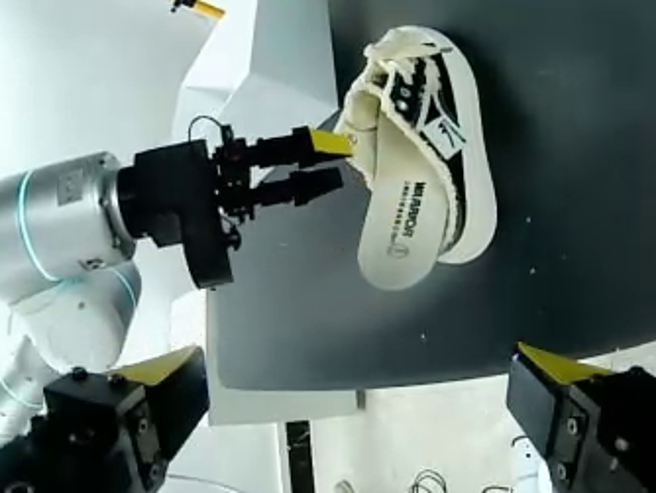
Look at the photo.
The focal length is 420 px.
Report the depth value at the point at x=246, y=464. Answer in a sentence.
From the viewpoint of this photo, the point at x=246, y=464 is 156.3 centimetres away.

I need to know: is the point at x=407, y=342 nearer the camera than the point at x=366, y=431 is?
yes

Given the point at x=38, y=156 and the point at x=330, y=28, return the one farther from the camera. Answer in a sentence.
Given the point at x=38, y=156 and the point at x=330, y=28, the farther one from the lens is the point at x=38, y=156.

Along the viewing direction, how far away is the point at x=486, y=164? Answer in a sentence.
The depth at the point at x=486, y=164 is 32.5 centimetres.

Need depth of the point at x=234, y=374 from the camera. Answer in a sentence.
From the lens, the point at x=234, y=374 is about 69.7 centimetres away.

